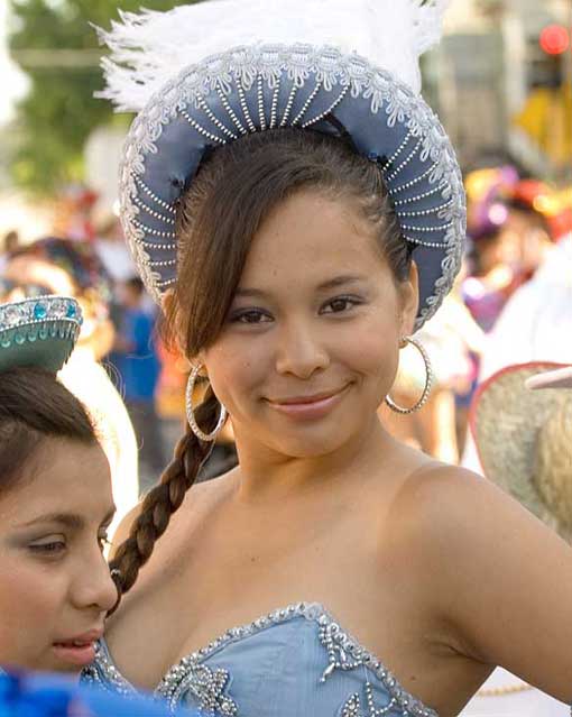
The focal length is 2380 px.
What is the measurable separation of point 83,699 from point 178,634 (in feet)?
6.59

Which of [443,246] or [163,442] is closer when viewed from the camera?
[443,246]

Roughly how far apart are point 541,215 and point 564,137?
1192cm

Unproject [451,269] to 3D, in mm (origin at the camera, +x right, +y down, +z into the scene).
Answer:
(269, -144, 3883)

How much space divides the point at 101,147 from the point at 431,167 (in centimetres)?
3602

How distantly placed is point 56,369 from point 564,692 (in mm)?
859

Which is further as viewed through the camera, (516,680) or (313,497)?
(516,680)

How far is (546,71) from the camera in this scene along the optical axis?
47986 millimetres

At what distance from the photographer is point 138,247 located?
399 centimetres

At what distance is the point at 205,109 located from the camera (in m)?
3.60

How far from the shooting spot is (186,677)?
10.9 feet

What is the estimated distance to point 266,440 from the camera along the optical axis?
3.49 meters

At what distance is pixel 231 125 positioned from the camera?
140 inches

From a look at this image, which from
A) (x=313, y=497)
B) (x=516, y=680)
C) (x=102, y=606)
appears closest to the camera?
(x=102, y=606)

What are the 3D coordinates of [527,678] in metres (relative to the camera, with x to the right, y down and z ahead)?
(0.32, 0.42, 3.15)

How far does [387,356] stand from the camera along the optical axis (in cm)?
339

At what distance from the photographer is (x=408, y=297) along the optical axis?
3.64m

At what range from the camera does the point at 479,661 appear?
3.32 meters

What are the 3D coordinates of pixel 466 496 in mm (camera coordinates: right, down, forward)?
(245, 188, 3241)

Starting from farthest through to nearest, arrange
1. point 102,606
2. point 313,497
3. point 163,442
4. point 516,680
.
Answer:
point 163,442, point 516,680, point 313,497, point 102,606

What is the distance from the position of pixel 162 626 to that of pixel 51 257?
7708 mm

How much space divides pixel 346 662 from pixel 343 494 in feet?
1.44
